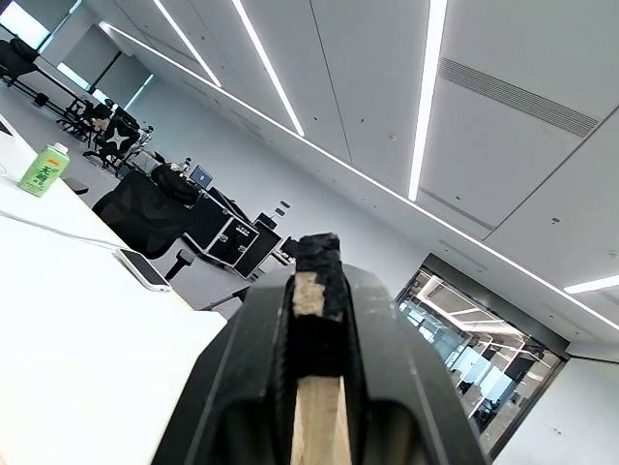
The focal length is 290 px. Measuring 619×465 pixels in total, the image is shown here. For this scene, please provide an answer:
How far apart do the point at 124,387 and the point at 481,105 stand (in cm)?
260.4

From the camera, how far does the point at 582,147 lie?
1913mm

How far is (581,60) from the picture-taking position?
4.971 ft

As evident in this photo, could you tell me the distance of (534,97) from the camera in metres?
1.845

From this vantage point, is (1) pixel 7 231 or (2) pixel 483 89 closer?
(1) pixel 7 231

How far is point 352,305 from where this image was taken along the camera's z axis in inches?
2.74

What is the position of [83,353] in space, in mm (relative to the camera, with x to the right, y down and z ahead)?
(-319, 137, 402)

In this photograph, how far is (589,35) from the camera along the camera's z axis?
4.583 feet

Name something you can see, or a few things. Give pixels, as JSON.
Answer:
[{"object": "crossed legs", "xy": [318, 426]}]

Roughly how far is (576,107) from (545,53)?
391 mm

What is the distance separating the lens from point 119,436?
1.087 ft

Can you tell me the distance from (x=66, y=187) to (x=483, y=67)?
2.331 m

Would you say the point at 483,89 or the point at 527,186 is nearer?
the point at 483,89

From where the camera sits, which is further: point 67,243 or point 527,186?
point 527,186

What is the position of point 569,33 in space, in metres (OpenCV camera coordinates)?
(1.285, -1.113, 1.449)

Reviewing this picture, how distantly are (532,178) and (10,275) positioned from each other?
3043mm

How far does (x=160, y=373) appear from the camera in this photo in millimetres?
469

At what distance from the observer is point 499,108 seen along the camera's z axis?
206.6 cm
